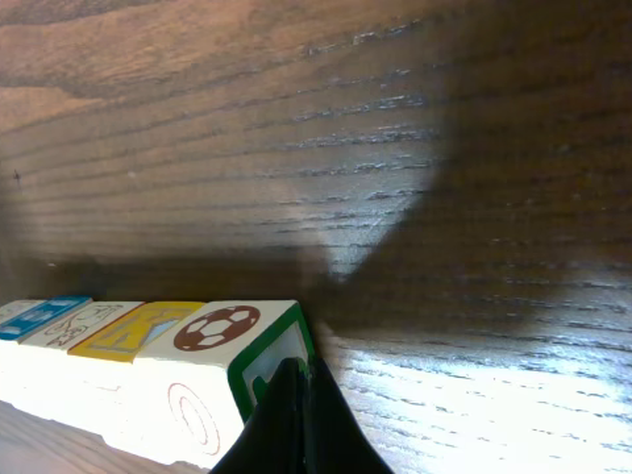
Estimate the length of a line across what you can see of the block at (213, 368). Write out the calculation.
Actual size ≈ 5.3 cm
Edge pixels: (139, 449), (275, 302)
Size in the image = √((275 - 139)² + (449 - 302)²) = 200 px
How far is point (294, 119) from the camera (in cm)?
9.1
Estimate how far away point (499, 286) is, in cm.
8.0
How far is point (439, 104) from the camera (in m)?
0.075
